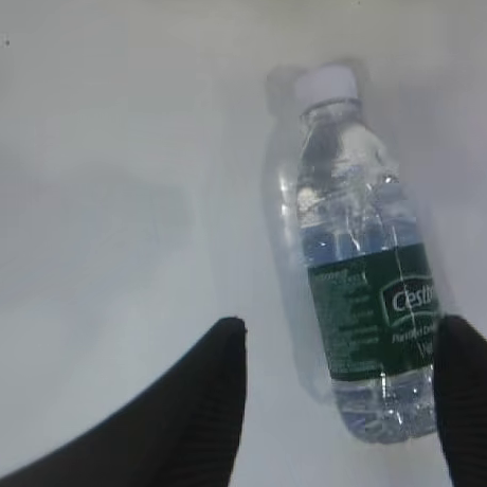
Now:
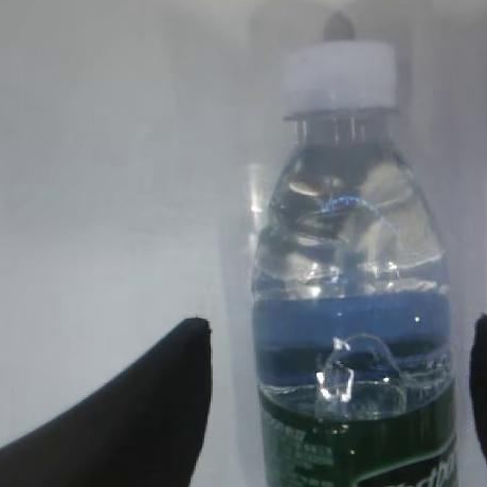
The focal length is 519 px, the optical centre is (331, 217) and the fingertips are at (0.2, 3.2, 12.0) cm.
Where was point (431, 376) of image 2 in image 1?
[408, 225]
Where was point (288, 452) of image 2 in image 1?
[338, 289]
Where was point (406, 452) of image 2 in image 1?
[405, 270]
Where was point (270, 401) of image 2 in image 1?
[317, 267]
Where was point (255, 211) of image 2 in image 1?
[284, 190]
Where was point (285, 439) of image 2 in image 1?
[335, 282]
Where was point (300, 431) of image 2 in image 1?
[343, 270]
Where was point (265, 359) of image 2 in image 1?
[308, 240]
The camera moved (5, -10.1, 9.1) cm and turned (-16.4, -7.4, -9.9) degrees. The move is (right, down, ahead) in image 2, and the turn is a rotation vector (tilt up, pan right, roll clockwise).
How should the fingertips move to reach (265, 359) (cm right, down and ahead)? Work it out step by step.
In image 1: (308, 240)
Lens distortion: small
Corrected for the turn = (308, 240) rotated by (16.4, 7.4, 9.9) degrees = (385, 91)
Disparity in y = 91 − 359 = -268 px
Pixels from centre = 91 − 217 = -126 px
Depth = (focal length × move down − pixels from centre × move ahead) ÷ disparity = (519 × (-10.1) − (-126) × 9.1) ÷ (-268) = (-5241.9 − (-1146.6)) ÷ (-268) = -4095.3 ÷ (-268) = 15.3 cm
Right of the camera = (x − centre x) × depth ÷ focal length = (265 − 331) × 15.3 ÷ 519 = -1.9 cm
Down from the camera = (y − centre y) × depth ÷ focal length = (359 − 217) × 15.3 ÷ 519 = 4.2 cm
Offset = (right, down, depth) − fingertips = (-1.9, 4.2, 15.3) − (0.2, 3.2, 12.0) = (-2.1, 1.0, 3.3) cm
Between the fingers? no
